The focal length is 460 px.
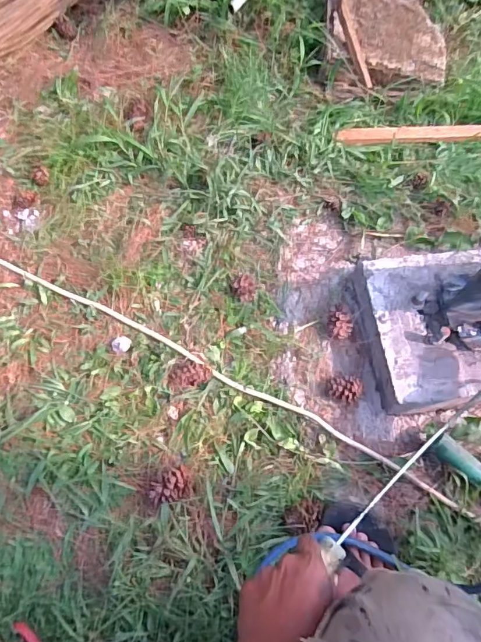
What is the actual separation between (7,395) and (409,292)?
66.0cm

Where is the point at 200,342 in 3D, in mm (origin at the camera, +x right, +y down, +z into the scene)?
(-66, 35, 772)

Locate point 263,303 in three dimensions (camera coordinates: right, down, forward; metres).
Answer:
(0.040, -0.031, 0.808)

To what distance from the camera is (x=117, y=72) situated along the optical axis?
3.290 ft

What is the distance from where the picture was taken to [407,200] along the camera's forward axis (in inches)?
33.82

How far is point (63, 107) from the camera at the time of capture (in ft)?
3.085

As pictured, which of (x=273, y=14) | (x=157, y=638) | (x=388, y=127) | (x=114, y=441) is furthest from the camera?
(x=273, y=14)

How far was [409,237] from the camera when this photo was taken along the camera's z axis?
0.846 metres

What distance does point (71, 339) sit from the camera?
76.2cm

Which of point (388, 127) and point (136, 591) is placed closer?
point (136, 591)

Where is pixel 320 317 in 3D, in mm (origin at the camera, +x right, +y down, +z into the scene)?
(138, -6, 796)

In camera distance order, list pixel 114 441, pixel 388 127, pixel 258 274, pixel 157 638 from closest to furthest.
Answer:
1. pixel 157 638
2. pixel 114 441
3. pixel 258 274
4. pixel 388 127

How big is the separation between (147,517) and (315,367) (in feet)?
1.120

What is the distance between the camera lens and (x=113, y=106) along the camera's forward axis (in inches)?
36.38

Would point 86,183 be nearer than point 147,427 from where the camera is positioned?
No

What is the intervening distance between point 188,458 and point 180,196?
483mm

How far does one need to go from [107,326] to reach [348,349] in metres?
0.401

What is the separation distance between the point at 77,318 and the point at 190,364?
8.31 inches

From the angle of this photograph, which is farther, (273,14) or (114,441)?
(273,14)

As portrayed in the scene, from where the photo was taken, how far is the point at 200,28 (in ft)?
3.470

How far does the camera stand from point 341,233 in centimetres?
86.6

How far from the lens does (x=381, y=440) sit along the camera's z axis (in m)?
0.719

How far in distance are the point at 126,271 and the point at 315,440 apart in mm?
420
